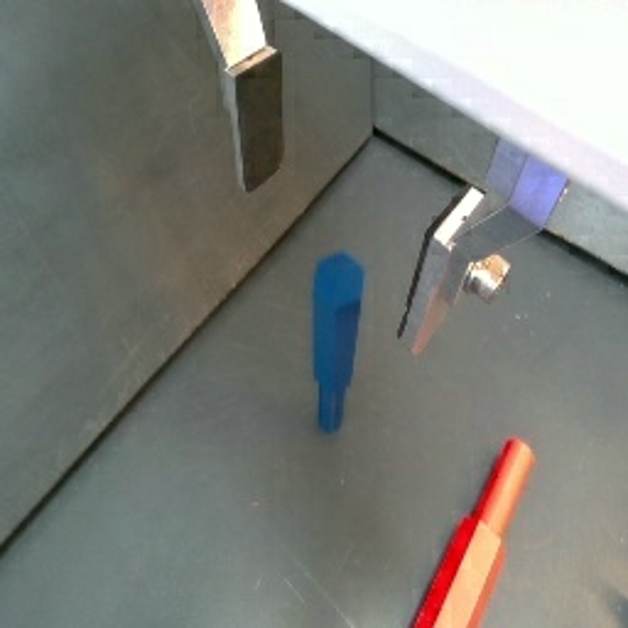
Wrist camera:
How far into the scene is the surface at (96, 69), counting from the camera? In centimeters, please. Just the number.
22
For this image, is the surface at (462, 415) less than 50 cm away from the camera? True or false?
True
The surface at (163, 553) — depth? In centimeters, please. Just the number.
20
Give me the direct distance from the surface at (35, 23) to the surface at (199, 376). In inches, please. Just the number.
7
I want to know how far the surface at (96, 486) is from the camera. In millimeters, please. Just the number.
219
